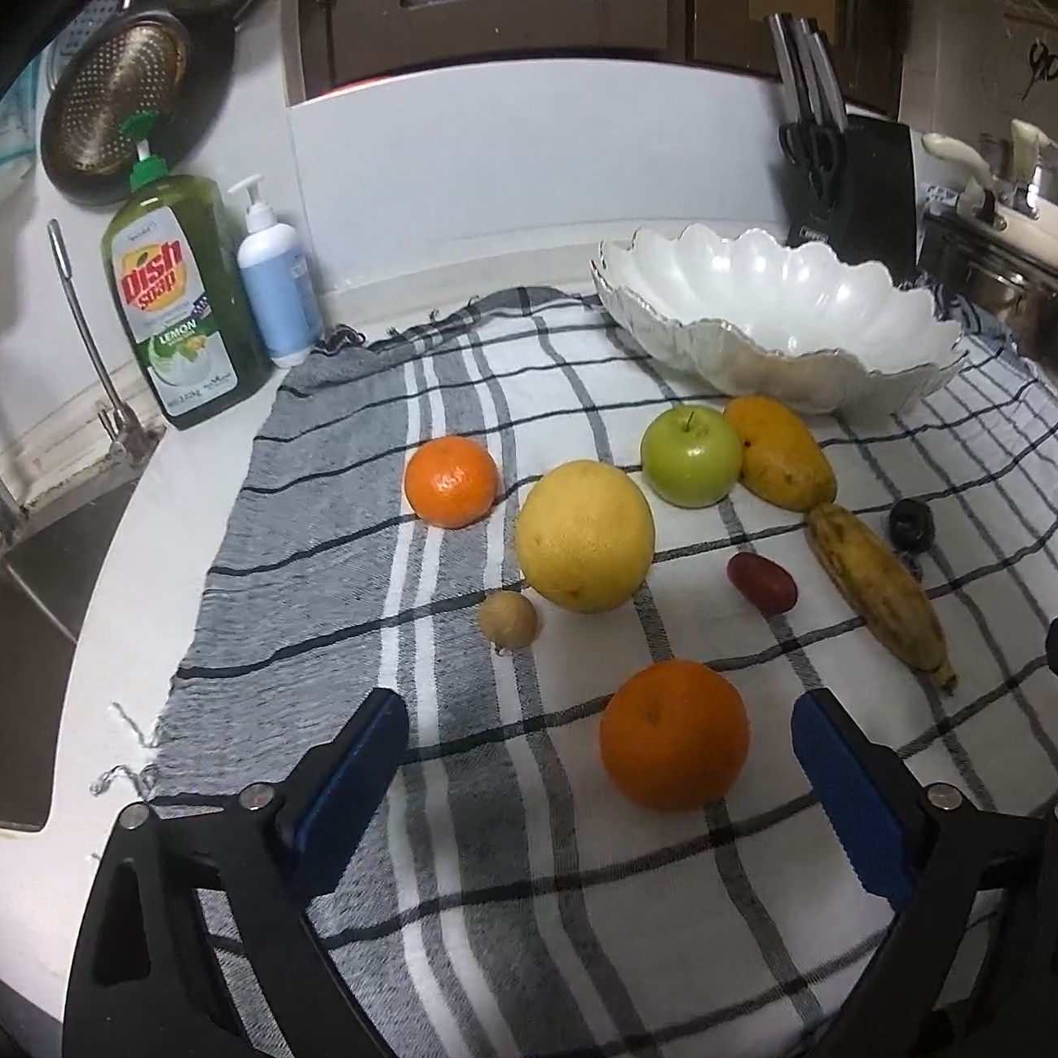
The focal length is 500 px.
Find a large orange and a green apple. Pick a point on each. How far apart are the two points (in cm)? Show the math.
Large orange: pixel (676, 730), depth ≈ 13.6 cm
Green apple: pixel (689, 443), depth ≈ 21.9 cm
Gap across the image ≈ 10.2 cm
Depth gap = 21.9 - 13.6 = 8.3 cm
Straight-line distance = √(gap across the image² + depth gap²) = √(10.2² + 8.3²) = 13.2 cm
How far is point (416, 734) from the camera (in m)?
0.170
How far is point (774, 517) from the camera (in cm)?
24.1
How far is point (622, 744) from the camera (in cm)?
14.0
